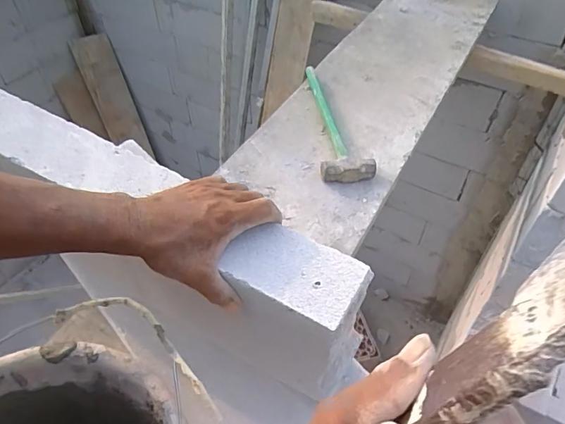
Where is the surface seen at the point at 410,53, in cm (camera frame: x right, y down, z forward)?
(33.6, -41.5, 115.0)

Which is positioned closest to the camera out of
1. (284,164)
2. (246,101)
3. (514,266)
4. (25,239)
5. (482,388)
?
(482,388)

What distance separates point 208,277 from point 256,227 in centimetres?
6.9

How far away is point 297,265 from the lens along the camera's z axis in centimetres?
38.9

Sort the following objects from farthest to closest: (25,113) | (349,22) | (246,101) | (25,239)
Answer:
(246,101)
(349,22)
(25,113)
(25,239)

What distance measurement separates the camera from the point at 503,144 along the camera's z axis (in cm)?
184.8

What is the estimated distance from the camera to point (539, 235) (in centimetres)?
105.9

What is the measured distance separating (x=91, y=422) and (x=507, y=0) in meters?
1.725

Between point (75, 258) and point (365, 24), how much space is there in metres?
1.003

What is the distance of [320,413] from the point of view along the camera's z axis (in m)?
0.220

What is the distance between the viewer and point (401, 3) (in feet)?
4.289

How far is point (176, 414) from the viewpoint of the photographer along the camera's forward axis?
0.367 m

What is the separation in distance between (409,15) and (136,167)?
1.114 m

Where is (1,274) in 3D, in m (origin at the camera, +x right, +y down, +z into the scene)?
(-0.382, 0.085, 0.594)

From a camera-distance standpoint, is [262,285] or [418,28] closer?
[262,285]

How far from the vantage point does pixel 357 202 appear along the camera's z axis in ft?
2.673

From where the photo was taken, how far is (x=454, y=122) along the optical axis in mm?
1855

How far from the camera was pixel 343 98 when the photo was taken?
997 mm

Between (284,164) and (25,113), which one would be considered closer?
(25,113)

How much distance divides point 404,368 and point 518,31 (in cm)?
172.1

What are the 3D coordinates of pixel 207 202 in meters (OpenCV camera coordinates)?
(-0.065, -0.008, 0.378)

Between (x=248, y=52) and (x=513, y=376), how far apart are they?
205.8 cm

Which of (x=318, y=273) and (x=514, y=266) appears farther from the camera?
(x=514, y=266)
